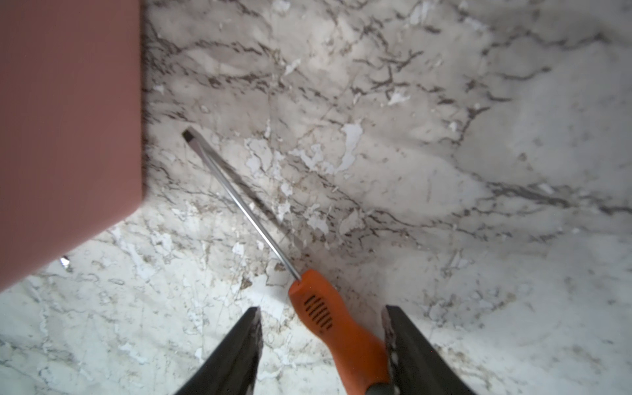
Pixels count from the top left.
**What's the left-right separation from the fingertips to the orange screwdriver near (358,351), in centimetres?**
1.6cm to the right, roughly.

